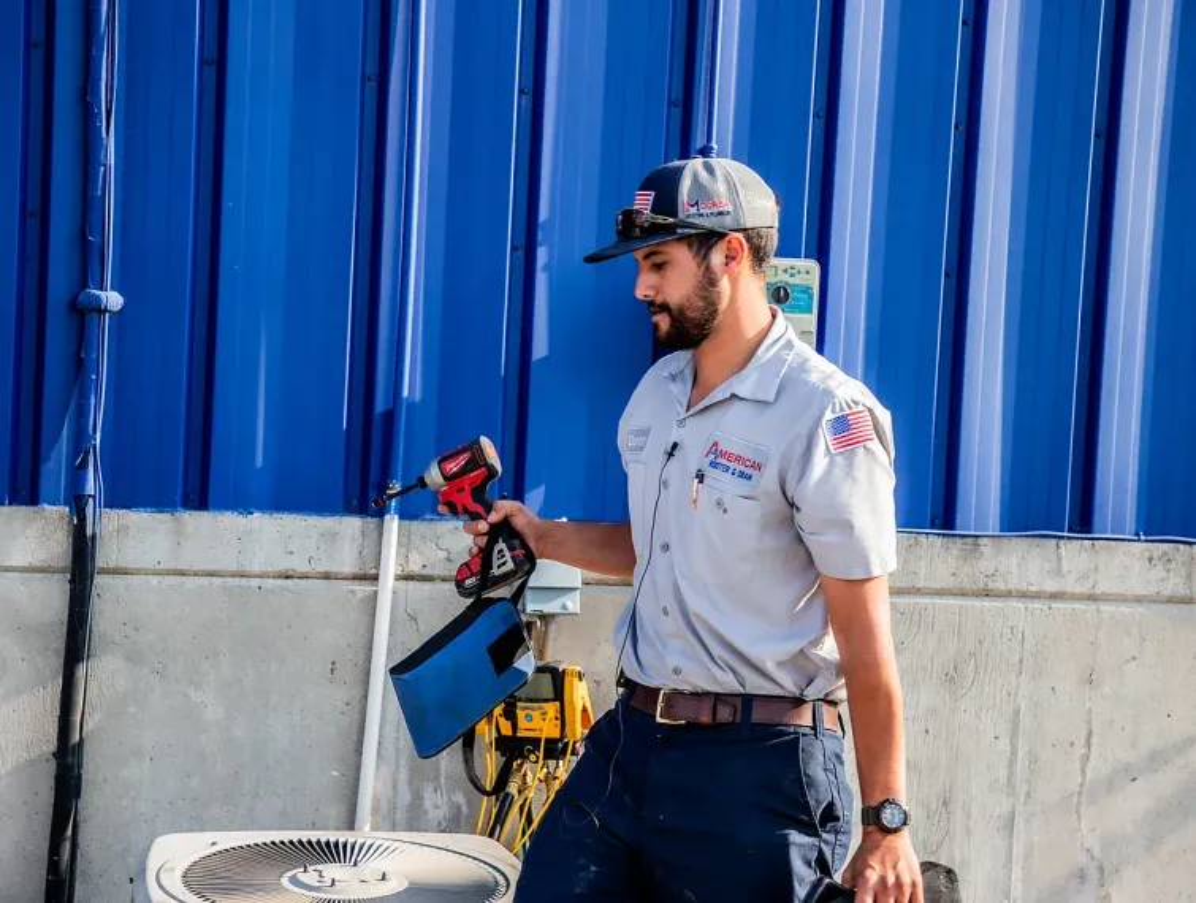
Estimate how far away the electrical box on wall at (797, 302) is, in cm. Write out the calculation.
Edges: (812, 259), (808, 345)
True span ~ 25.8 cm
Apparent span = sqrt((812 - 808)**2 + (345 - 259)**2) = 86 px
Focal length ~ 1440 px
Distance = focal length * true span / apparent span = 1440 * 25.8 / 86 = 432.0 cm
